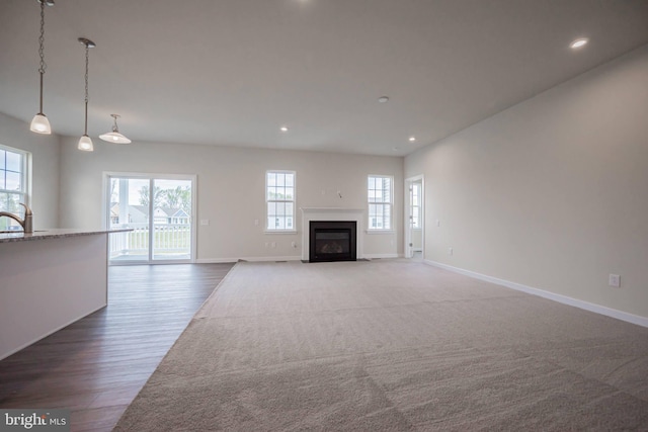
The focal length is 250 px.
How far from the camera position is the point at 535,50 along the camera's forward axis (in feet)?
8.51

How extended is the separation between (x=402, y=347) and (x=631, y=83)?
3.62 meters

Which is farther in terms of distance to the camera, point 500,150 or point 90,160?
point 90,160

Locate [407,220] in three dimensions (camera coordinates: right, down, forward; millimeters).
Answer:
(2310, 112, 6969)

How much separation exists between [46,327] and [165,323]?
0.97 meters

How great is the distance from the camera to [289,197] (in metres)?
6.54

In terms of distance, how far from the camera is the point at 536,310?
9.77 feet

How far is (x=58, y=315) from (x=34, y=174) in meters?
4.36

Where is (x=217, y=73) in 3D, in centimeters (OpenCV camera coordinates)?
(-129, -173, 305)

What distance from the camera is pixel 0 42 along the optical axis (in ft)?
8.23

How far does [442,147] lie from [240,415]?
228 inches

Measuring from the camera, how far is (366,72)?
9.84 feet

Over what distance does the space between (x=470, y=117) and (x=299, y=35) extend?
11.2 ft

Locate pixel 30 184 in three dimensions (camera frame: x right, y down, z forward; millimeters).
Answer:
(-5683, -609, 4887)

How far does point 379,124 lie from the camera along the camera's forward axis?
4707 millimetres

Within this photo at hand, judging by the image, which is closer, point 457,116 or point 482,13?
point 482,13

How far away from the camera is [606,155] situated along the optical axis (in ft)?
9.33

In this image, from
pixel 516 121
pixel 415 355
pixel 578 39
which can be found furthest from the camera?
pixel 516 121

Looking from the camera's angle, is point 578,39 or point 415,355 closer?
point 415,355

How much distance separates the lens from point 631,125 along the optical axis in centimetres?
266

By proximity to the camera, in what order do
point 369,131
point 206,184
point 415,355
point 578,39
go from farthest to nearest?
point 206,184 → point 369,131 → point 578,39 → point 415,355

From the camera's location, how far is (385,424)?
1.29 metres

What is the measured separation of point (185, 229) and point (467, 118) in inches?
253
